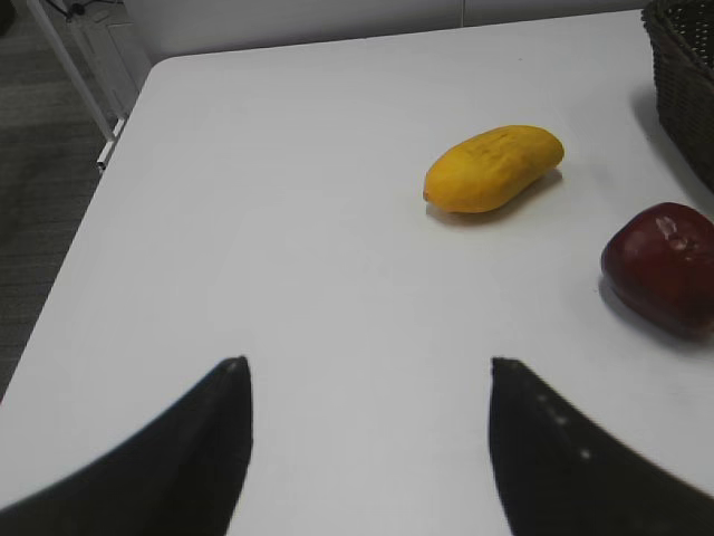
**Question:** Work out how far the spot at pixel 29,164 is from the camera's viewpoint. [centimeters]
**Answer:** 167.5 centimeters

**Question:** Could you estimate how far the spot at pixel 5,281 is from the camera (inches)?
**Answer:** 55.1 inches

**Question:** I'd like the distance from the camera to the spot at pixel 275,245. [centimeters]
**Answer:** 42.9 centimeters

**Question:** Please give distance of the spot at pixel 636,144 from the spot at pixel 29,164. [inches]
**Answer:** 67.9 inches

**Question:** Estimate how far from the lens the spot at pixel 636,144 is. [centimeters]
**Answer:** 47.5 centimeters

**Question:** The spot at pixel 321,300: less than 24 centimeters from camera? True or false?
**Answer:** false

